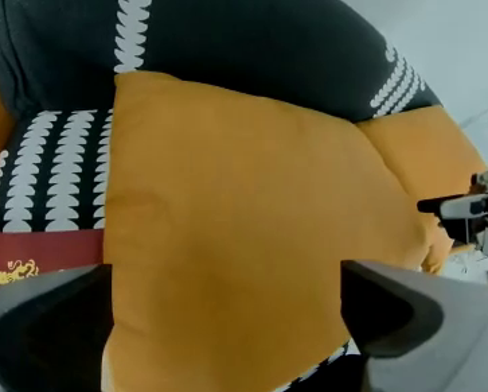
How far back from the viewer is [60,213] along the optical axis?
0.21m

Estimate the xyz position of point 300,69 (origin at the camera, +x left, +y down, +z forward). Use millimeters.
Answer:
(-110, -236, 333)

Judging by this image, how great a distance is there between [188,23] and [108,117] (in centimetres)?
20.8

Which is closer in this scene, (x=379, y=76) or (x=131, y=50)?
(x=131, y=50)

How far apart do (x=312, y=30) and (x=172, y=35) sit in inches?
9.35

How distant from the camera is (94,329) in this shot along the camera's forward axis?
0.07 m

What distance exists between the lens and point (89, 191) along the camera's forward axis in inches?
9.60

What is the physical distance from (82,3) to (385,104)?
2.331 ft

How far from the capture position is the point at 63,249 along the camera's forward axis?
172 mm

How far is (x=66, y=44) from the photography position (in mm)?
175

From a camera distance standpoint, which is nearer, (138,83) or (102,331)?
(102,331)

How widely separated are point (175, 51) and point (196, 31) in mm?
44

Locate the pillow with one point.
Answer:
(234,230)

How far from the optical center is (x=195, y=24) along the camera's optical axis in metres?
0.22

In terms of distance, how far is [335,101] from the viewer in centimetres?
42.5

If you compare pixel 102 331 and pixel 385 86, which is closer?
pixel 102 331

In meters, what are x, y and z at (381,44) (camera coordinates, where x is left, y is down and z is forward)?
(-0.323, -0.336, 0.340)

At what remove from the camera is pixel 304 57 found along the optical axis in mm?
314
